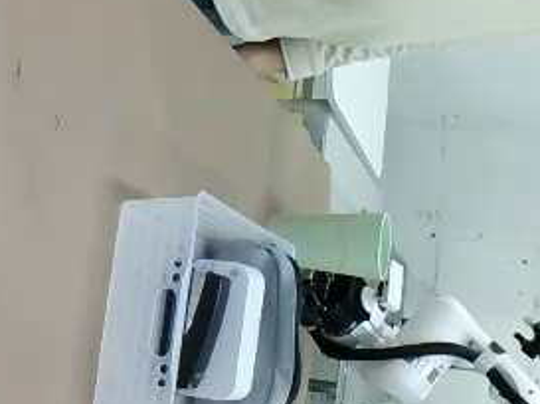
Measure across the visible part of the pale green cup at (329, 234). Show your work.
Physical size ≈ 7.4 cm
Edge pixels: (329, 214), (329, 270)
Apparent size = 270 - 214 = 56 px
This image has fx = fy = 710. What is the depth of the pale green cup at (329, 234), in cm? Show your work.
Depth = focal length · physical size / apparent size = 710 · 7.4 / 56 = 93.8 cm
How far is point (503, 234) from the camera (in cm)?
357.6
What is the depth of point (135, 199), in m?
0.62
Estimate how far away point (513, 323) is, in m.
3.43
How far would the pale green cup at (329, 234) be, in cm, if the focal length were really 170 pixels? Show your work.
Depth = focal length · physical size / apparent size = 170 · 7.4 / 56 = 22.5 cm
